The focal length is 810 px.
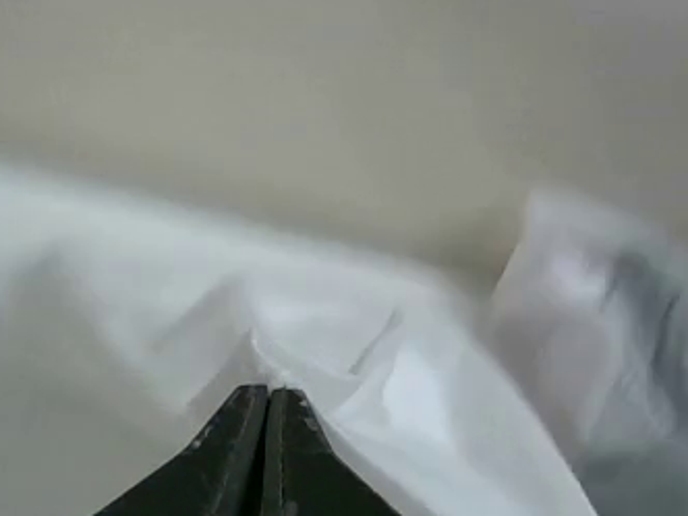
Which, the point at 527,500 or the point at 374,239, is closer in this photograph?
the point at 527,500

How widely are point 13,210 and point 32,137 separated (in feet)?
0.240

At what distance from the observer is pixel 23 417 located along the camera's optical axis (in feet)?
1.296

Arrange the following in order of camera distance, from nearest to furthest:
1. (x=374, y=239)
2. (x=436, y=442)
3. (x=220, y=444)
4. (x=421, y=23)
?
(x=220, y=444)
(x=436, y=442)
(x=421, y=23)
(x=374, y=239)

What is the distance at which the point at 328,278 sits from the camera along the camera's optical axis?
61.4cm

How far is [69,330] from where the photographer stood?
447mm

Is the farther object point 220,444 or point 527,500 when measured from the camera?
point 527,500

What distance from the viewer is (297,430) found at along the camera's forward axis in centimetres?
11.6

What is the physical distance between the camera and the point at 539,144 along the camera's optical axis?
75.4 centimetres

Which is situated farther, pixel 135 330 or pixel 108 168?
pixel 108 168

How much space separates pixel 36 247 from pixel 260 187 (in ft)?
0.699

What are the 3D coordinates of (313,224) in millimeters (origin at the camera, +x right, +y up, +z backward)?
(-25, 26, -652)

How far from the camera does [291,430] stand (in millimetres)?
116

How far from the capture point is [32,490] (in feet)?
1.217

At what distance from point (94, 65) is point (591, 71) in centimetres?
40.5

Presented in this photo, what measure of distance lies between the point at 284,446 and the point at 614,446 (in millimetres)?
553

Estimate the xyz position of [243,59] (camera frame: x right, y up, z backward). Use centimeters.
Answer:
(-7.3, 14.2, -59.0)

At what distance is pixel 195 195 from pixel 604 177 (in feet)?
1.415

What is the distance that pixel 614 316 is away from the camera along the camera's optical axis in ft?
2.259

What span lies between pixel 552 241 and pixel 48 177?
0.444 metres

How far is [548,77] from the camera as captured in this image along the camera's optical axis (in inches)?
27.26

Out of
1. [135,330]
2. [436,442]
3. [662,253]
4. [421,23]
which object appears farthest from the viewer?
[662,253]

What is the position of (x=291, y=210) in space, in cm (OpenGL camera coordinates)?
(-4.3, 3.7, -64.5)
